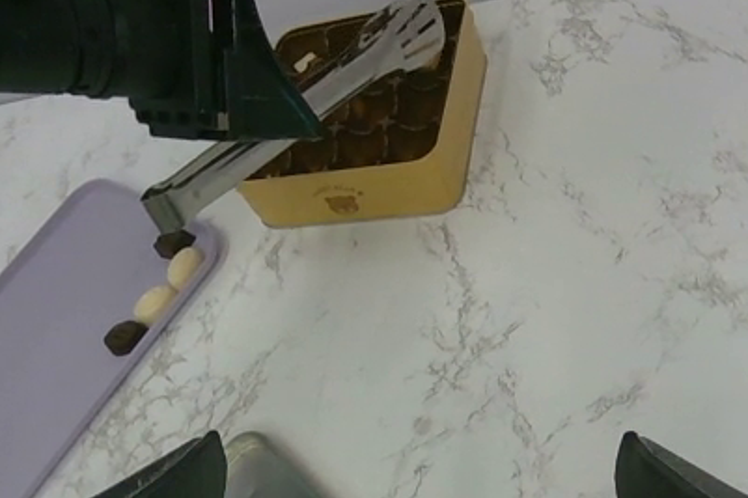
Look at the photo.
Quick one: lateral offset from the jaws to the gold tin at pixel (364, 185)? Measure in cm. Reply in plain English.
About 4 cm left, I think.
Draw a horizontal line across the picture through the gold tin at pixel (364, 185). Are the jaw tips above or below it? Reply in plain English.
The jaw tips appear below the gold tin at pixel (364, 185) in the picture.
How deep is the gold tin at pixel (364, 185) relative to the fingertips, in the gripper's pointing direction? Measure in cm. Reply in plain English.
That'd be 37 cm.
